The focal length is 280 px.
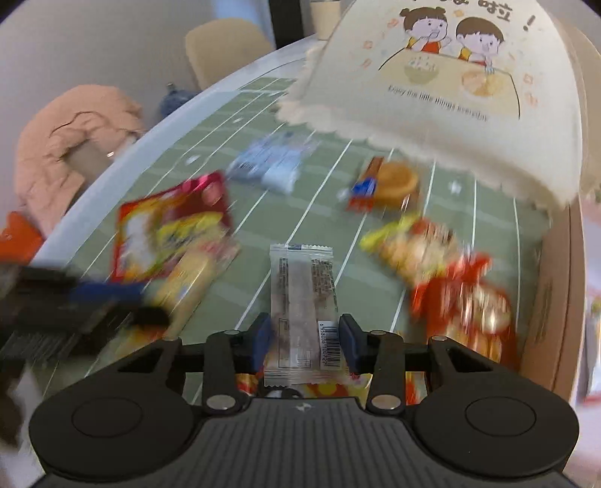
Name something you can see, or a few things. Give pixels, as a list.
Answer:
- clear barcode-labelled snack bar (303, 300)

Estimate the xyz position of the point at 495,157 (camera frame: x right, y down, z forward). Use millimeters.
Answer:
(195, -100, 224)

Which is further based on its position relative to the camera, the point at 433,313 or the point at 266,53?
the point at 266,53

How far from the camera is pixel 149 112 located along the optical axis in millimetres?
1525

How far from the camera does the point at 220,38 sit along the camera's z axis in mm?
761

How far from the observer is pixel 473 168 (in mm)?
245

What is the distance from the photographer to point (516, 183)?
0.221 meters

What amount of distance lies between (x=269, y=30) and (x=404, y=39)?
308.1cm

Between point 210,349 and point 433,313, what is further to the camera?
point 433,313

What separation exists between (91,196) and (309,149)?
0.319 meters

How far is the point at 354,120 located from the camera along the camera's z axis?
0.306 m

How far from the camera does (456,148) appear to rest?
248 mm

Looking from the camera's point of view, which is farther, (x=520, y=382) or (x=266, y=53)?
(x=266, y=53)

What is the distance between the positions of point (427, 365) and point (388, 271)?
11.8 centimetres

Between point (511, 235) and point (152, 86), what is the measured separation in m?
2.082

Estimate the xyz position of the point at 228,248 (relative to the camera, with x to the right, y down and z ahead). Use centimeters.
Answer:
(-6.2, -0.5, 22.6)

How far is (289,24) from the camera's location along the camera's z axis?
8.220ft

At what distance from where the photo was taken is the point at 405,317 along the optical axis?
17.6 centimetres
